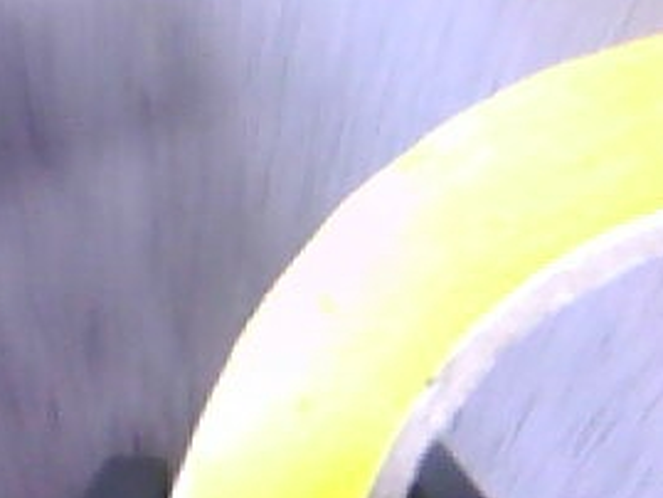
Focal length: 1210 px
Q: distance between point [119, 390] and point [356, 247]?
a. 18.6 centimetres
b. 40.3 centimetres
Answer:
a
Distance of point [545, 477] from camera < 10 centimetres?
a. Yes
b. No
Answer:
b
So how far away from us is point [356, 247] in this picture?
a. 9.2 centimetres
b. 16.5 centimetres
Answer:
a
